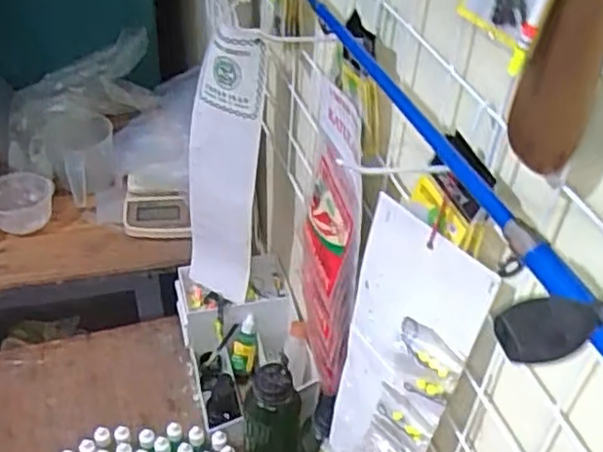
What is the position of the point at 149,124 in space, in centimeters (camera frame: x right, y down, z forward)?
(-24.7, -16.6, 112.5)

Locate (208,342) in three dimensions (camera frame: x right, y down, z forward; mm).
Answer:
(-126, 158, 934)

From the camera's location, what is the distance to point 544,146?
343 millimetres

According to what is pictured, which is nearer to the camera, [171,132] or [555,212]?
[555,212]

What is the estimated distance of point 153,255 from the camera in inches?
39.41

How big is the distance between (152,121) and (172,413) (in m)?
0.484

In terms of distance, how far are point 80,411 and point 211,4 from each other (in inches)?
28.82

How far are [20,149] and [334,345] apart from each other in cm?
71.8

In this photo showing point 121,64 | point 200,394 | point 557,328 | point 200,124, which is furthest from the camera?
point 121,64

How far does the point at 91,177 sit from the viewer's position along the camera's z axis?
1.082m

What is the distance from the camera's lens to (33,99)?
110.4cm

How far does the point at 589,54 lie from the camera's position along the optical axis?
0.305 meters

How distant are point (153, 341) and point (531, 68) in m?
0.769

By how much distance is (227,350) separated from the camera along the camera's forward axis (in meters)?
0.925

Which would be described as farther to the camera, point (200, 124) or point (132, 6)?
point (132, 6)

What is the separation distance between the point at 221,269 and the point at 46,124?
40.4 centimetres

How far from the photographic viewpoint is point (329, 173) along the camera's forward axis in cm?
63.1

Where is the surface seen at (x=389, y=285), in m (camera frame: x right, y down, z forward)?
(0.061, 0.041, 0.477)

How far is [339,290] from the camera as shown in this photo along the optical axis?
0.620 metres

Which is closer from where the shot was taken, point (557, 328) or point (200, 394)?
point (557, 328)

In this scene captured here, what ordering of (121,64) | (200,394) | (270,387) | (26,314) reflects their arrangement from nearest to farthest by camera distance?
(270,387)
(200,394)
(121,64)
(26,314)

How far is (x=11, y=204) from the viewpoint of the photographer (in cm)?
105.4

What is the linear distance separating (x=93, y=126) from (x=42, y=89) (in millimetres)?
101
